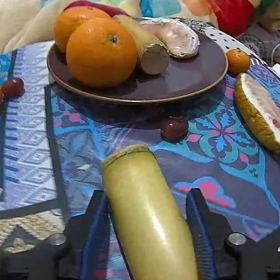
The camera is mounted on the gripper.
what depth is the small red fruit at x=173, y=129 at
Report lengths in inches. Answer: 6.8 inches
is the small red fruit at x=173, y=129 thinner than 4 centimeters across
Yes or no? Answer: Yes
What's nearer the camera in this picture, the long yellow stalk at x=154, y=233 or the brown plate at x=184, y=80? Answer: The long yellow stalk
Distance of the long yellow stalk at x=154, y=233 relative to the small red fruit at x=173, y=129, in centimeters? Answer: 9.2 centimeters
